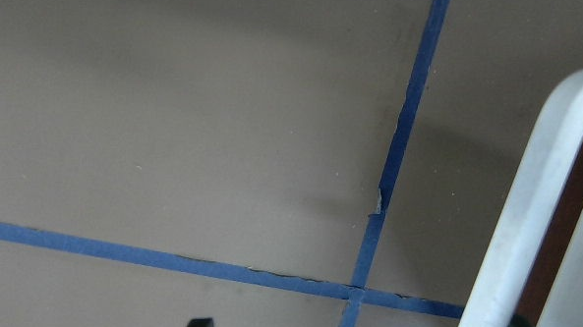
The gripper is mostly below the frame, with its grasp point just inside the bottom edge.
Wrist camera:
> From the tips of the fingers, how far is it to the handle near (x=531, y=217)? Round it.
Roughly 7cm.
